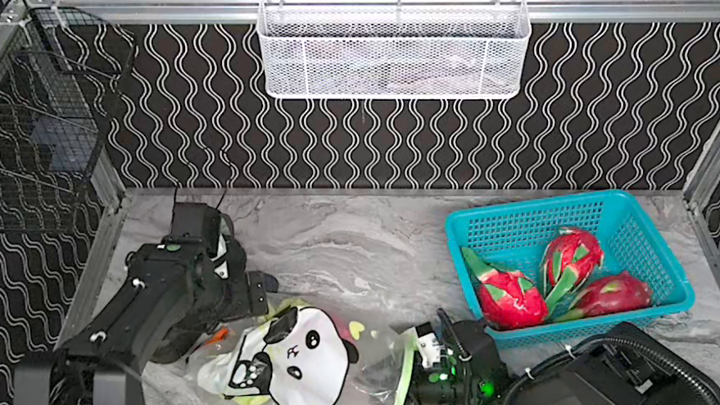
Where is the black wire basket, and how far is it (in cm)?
(36, 129), 92.7 cm
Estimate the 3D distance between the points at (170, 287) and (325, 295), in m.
0.466
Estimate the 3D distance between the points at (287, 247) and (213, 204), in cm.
18.8
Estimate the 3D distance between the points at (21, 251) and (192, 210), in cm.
38.7
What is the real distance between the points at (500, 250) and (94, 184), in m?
0.806
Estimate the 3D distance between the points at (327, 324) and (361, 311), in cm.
15.6
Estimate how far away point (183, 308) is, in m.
0.657
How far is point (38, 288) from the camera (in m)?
1.020
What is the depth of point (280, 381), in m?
0.912
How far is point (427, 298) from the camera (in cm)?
108.0
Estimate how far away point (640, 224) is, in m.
1.062
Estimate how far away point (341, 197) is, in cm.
123.4
